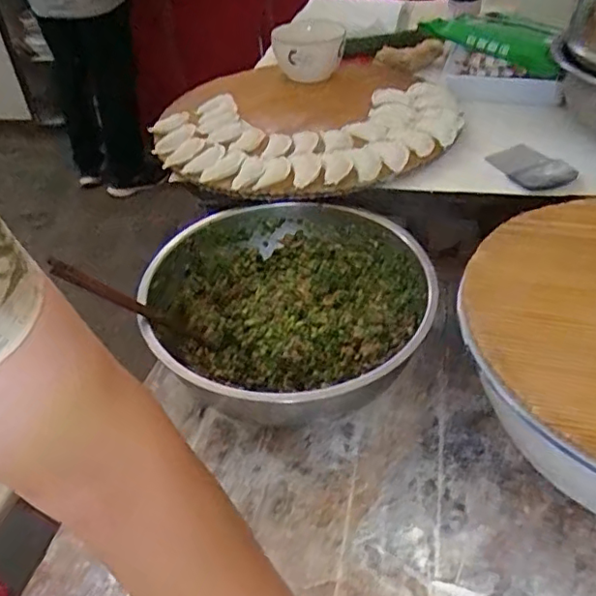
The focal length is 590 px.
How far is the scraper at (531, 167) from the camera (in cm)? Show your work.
Edge pixels: (492, 153), (567, 184)
True span ~ 10.2 cm
Span in the image = sqrt((567 - 492)**2 + (184 - 153)**2) = 81 px
Depth = focal length * true span / span in the image = 590 * 10.2 / 81 = 74.3 cm
